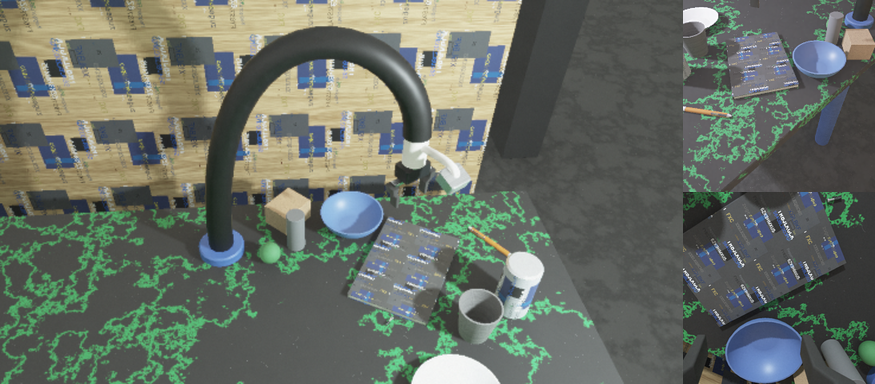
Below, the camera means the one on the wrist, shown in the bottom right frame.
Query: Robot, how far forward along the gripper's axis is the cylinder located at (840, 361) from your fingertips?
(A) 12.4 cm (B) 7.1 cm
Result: (A) 12.4 cm
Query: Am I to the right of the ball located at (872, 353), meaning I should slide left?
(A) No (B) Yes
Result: (A) No
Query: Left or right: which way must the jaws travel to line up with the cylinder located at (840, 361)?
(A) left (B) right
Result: (B) right
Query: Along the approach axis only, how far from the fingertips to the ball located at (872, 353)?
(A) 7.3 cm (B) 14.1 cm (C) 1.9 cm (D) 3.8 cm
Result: (B) 14.1 cm
